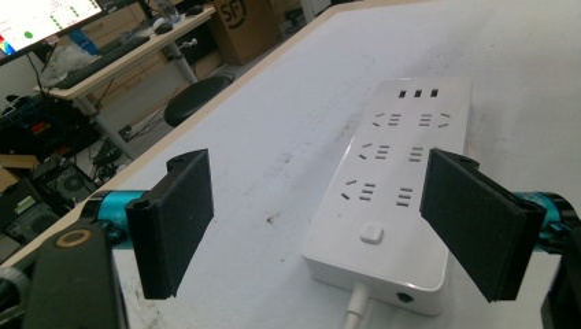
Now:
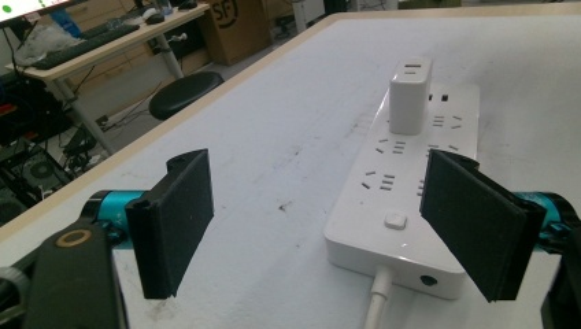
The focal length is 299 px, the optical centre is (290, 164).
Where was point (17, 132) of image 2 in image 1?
[50, 148]
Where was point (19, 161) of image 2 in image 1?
[53, 176]
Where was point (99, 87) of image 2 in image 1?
[118, 99]
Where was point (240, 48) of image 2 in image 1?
[251, 47]
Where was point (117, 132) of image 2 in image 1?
[139, 141]
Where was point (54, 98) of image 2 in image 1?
[81, 112]
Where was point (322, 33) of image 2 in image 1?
[320, 29]
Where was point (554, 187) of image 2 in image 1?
[553, 186]
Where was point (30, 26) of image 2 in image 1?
[51, 49]
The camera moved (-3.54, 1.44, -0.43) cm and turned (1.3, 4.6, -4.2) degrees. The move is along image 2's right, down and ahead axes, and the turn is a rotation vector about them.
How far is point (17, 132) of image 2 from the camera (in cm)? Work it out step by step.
Same point in image 1: (50, 148)
Lens distortion: small
Corrected for the turn = (50, 148) rotated by (-1.3, -4.6, 4.2) degrees = (10, 134)
Parallax in x = 10 − 17 = -7 px, too small to triangulate
Estimated depth ≈ 207.5 cm
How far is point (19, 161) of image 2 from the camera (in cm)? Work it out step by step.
Same point in image 1: (53, 176)
Lens distortion: small
Corrected for the turn = (53, 176) rotated by (-1.3, -4.6, 4.2) degrees = (11, 164)
Parallax in x = 11 − 19 = -8 px, too small to triangulate
Estimated depth ≈ 128.3 cm
